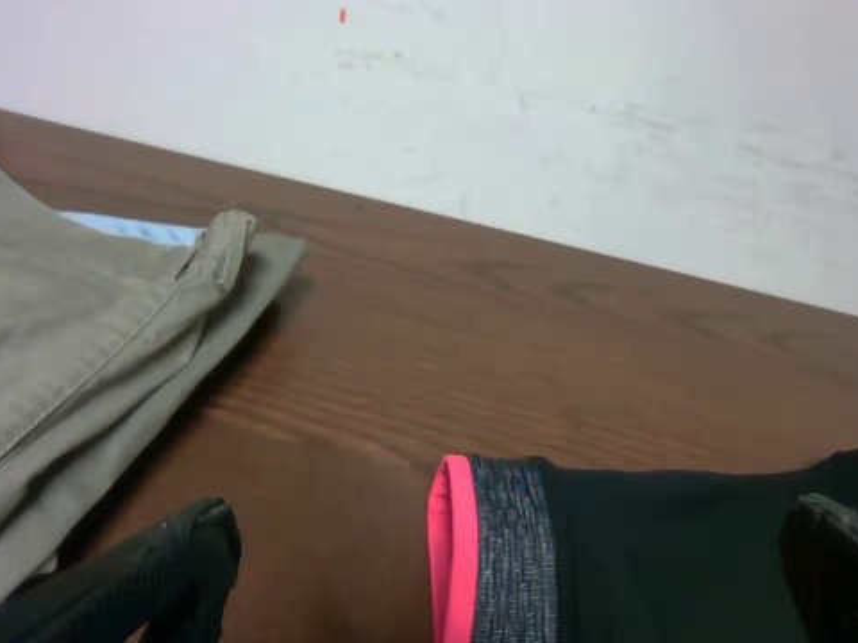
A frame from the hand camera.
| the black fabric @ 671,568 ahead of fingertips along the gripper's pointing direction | 13.8 centimeters. |
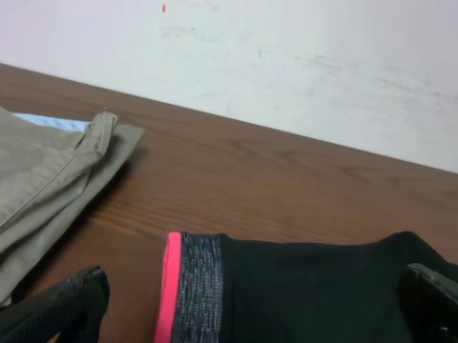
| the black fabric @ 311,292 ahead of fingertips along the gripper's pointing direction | 14.7 centimeters. |
